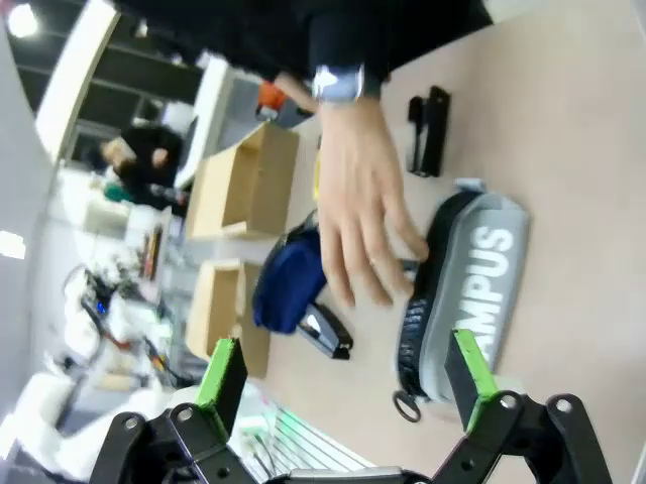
does the spot at pixel (201, 415) exceed 6 centimetres in distance from the camera
Answer yes or no.
Yes
Along the viewing direction, how far away is the spot at pixel (355, 429)? (Unit: centimetres) Digits only.
49.1
Which is further into the scene, the spot at pixel (41, 81) or the spot at pixel (478, 287)?
spot at pixel (41, 81)
depth from camera for the spot at pixel (230, 399)
(Unit: centimetres) Digits only.
12.6
Need depth of the spot at pixel (212, 89) from the camera. (Unit: centimetres) Digits only.
196.4
Distance, the spot at pixel (355, 429) to the spot at pixel (478, 287)? (Unit: centimetres) Digits only.
29.3
i need the depth for the spot at pixel (258, 235)
(Unit: centimetres) Digits only.
80.0
